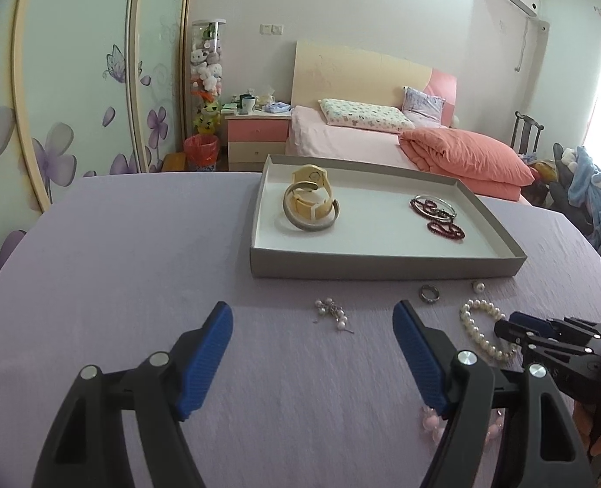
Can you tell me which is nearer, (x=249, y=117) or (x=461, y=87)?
(x=249, y=117)

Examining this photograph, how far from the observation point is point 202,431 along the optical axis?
0.133 meters

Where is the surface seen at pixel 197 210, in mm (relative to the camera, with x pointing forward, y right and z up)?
(313, -129, 41)

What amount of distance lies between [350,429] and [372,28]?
241.3cm

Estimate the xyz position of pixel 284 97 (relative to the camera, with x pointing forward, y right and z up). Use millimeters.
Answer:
(1936, -142, 1188)

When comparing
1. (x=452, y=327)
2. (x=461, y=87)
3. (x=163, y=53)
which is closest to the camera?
(x=452, y=327)

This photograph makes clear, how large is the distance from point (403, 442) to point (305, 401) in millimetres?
76

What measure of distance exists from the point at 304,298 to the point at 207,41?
6.539 ft

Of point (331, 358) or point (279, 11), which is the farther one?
point (279, 11)

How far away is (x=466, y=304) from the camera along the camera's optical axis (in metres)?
0.225

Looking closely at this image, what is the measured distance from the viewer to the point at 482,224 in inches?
13.25

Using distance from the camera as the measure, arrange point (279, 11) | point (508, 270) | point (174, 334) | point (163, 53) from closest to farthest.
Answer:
point (174, 334), point (508, 270), point (163, 53), point (279, 11)

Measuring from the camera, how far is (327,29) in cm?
158.3

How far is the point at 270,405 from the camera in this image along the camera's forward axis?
0.155 m

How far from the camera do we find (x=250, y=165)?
76.05 inches

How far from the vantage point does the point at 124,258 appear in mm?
239

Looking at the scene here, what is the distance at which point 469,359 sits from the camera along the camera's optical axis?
6.6cm

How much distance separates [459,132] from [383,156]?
1.561ft

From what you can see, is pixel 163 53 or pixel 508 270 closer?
pixel 508 270

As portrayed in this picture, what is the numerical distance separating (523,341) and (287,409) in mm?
201

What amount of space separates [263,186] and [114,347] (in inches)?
9.69

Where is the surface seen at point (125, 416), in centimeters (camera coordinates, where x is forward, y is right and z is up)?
(12.7, -12.4, -12.0)

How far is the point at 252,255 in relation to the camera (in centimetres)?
22.2
